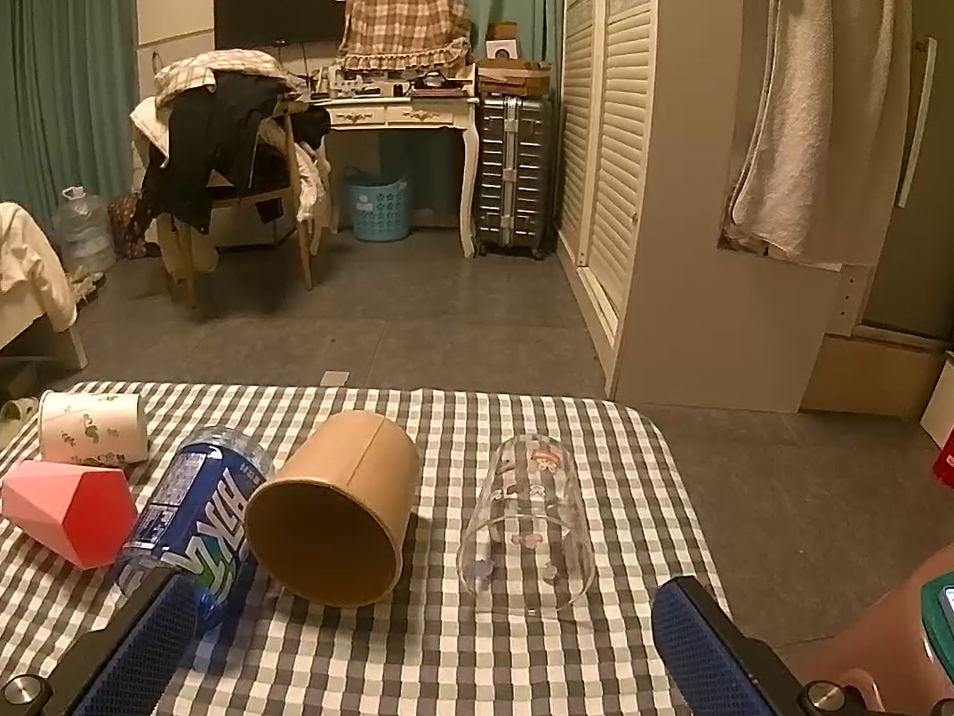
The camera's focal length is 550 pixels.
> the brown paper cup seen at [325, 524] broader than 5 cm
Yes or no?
yes
